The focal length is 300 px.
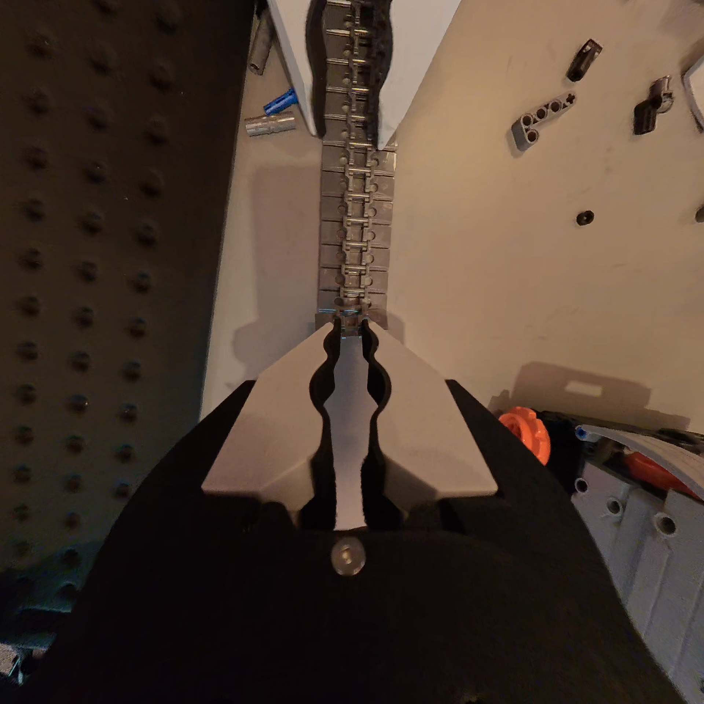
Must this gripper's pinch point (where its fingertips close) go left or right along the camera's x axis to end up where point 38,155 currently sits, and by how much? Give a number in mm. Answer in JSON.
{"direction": "left", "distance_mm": 135}

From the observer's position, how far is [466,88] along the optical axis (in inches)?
6.07

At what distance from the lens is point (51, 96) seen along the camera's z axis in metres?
0.12

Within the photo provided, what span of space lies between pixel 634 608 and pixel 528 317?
0.441 feet

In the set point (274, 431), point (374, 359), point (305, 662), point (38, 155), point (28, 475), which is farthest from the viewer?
point (28, 475)

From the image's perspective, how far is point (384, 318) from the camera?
17.1 centimetres

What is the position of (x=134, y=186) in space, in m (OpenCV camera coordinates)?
(-0.097, -0.074, 0.132)

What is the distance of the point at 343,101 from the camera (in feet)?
0.49

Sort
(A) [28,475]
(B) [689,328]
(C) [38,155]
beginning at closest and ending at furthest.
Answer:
(C) [38,155]
(A) [28,475]
(B) [689,328]

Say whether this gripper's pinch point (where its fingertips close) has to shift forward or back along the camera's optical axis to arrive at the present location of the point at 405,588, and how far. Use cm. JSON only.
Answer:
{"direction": "back", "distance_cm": 10.7}

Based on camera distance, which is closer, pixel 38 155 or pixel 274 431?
pixel 274 431

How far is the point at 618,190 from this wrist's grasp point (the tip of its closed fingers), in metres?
0.17

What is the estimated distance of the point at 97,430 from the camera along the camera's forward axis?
0.15 m

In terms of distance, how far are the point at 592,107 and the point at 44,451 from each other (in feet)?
1.11

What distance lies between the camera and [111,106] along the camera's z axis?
4.94 inches

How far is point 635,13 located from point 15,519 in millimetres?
415

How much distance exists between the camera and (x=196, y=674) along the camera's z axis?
0.04 m

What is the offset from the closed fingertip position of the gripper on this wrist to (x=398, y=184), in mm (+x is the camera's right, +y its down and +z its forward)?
(25, -76, 7)

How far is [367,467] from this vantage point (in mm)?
182

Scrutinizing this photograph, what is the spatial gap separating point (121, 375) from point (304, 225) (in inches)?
4.70

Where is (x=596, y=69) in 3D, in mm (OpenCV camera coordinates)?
(130, -150, 157)

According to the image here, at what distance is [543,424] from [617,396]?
7.1 cm

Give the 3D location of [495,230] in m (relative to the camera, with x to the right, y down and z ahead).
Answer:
(0.082, -0.069, 0.168)

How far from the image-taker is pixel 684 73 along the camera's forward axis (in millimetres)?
161

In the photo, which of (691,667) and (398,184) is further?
(398,184)

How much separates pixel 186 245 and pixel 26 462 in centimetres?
13.6
